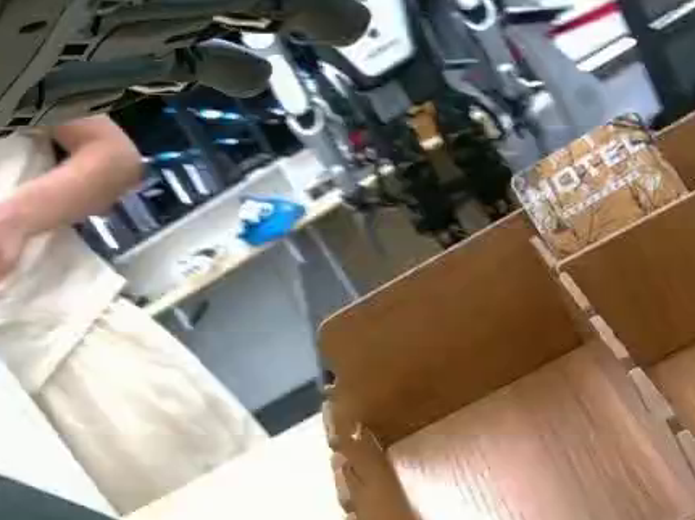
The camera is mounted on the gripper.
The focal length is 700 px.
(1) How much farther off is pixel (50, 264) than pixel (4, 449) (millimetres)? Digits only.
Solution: 123
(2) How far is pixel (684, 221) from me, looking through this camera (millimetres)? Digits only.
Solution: 239
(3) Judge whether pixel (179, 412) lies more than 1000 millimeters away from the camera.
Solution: no
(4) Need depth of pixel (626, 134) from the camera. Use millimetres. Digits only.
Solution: 260
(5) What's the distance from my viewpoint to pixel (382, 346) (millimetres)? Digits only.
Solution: 276
